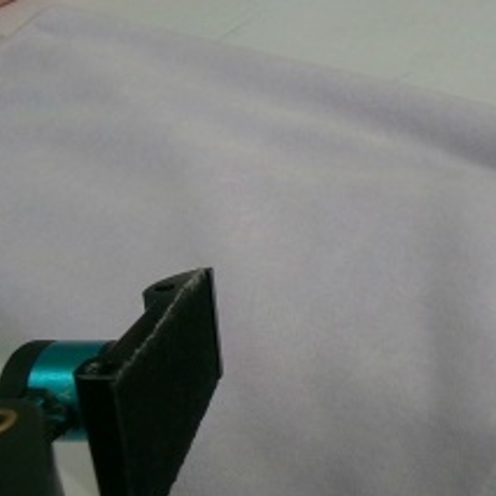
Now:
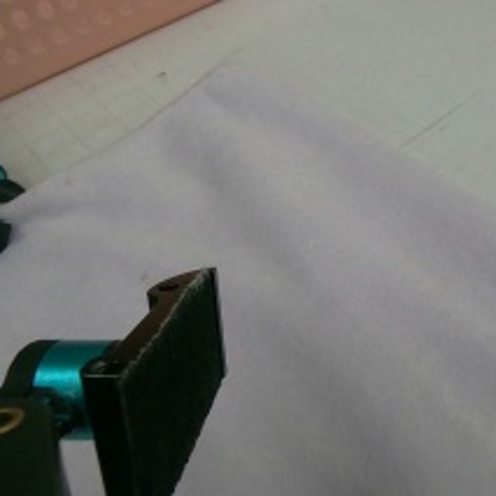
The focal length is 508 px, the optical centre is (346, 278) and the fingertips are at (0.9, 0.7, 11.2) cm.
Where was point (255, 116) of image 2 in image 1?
[81, 35]
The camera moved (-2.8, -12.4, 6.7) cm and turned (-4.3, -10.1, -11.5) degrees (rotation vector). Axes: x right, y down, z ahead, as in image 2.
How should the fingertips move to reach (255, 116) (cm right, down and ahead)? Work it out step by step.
In image 1: (81, 35)
Lens distortion: small
Without the rotation = (81, 35) rotated by (4.3, 10.1, 11.5) degrees = (232, -35)
Parallax in y = -35 - 116 = -151 px
Pixels from centre = -35 - 278 = -313 px
Depth = (focal length · move down - pixels from centre · move ahead) / parallax = (508 · (-12.4) - (-313) · 6.7) / (-151) = (-6299.2 - (-2097.1)) / (-151) = -4202.1 / (-151) = 27.8 cm
Right of the camera = (x - centre x) · depth / focal length = (255 - 346) · 27.8 / 508 = -5.0 cm
Down from the camera = (y - centre y) · depth / focal length = (116 - 278) · 27.8 / 508 = -8.9 cm
From the fingertips = (right, down, depth) - fingertips = (-5.0, -8.9, 27.8) - (0.9, 0.7, 11.2) = (-5.9, -9.6, 16.6) cm
Between the fingers? no
